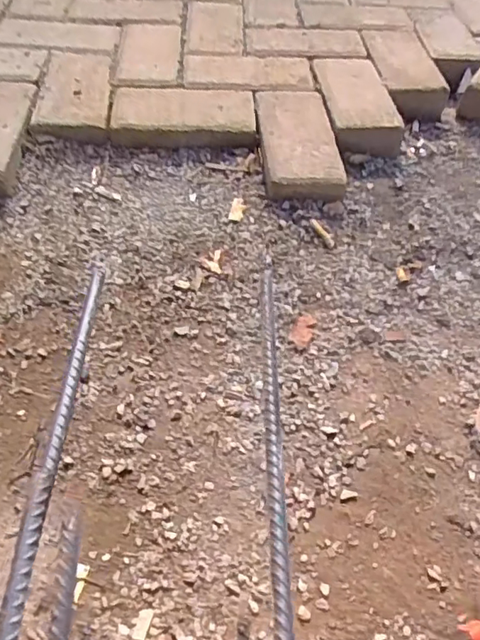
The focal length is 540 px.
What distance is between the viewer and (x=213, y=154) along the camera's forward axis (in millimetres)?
775

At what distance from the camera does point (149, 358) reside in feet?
1.929

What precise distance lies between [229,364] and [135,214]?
0.263 m

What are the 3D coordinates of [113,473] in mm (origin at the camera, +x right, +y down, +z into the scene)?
(-119, 145, 512)

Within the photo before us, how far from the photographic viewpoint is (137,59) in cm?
84.4

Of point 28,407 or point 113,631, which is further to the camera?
point 28,407

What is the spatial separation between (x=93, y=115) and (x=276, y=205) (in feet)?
0.943

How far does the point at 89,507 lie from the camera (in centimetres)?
49.4

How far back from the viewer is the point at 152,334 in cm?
60.4

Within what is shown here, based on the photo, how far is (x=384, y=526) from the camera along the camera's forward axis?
49.1cm

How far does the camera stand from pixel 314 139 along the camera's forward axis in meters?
0.768

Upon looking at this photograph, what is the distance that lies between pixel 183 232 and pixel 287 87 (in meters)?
0.318

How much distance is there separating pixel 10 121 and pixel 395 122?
560mm

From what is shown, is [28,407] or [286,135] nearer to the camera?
[28,407]

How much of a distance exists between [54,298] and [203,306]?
0.173 meters

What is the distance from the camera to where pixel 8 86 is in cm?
78.1

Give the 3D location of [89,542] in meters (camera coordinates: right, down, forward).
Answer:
(-0.132, 0.196, 0.476)

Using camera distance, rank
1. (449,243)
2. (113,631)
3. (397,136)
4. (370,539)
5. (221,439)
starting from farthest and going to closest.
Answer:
1. (397,136)
2. (449,243)
3. (221,439)
4. (370,539)
5. (113,631)

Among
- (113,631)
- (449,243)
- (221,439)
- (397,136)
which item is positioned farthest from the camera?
(397,136)

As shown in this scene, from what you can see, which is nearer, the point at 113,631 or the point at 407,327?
the point at 113,631

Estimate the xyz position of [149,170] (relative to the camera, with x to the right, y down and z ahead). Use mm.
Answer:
(-127, -210, 758)

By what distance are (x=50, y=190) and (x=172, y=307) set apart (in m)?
0.261

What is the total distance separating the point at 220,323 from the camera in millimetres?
621
